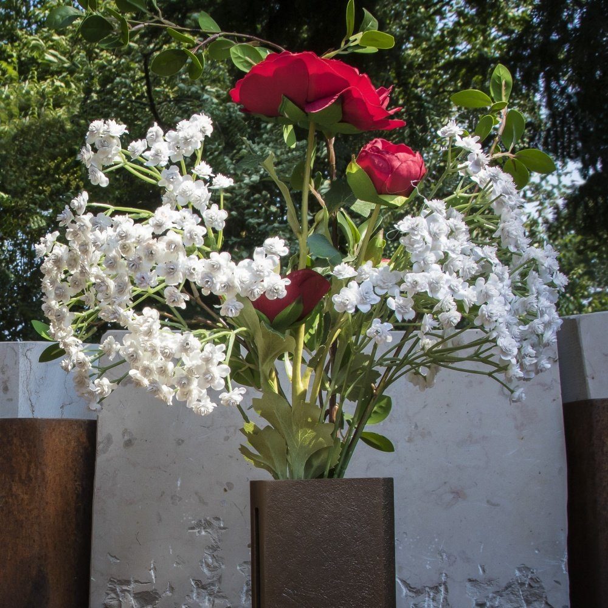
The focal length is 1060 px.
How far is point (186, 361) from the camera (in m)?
0.684
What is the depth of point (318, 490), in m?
0.730
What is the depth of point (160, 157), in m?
0.745
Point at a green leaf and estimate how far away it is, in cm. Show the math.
Pixel: (296, 429)
Opposite edges: (266, 393), (314, 453)
Size in pixels = sqrt((314 - 266)**2 + (453 - 393)**2) = 77 px
Actual size ~ 5.5 cm
Distance from the camera = focal length * actual size / size in pixels = 1060 * 5.5 / 77 = 75.7 cm
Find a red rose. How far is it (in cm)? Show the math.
Pixel: (315, 90)
Opposite edges: (241, 79), (400, 108)
Size in pixels = sqrt((400 - 241)**2 + (108 - 79)**2) = 162 px
Actual size ~ 11.2 cm
Distance from the camera = focal length * actual size / size in pixels = 1060 * 11.2 / 162 = 73.3 cm
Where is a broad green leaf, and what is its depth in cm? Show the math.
Pixel: (284, 193)
Opposite edges: (267, 156), (299, 233)
Size in pixels = sqrt((299 - 267)**2 + (233 - 156)**2) = 83 px
Actual size ~ 6.3 cm
Distance from the camera = focal length * actual size / size in pixels = 1060 * 6.3 / 83 = 80.5 cm
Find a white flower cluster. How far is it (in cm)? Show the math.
Pixel: (151, 270)
Opposite edges: (148, 131), (153, 394)
Size in pixels = sqrt((153 - 148)**2 + (394 - 131)**2) = 263 px
Actual size ~ 17.7 cm
Distance from the camera = focal length * actual size / size in pixels = 1060 * 17.7 / 263 = 71.3 cm
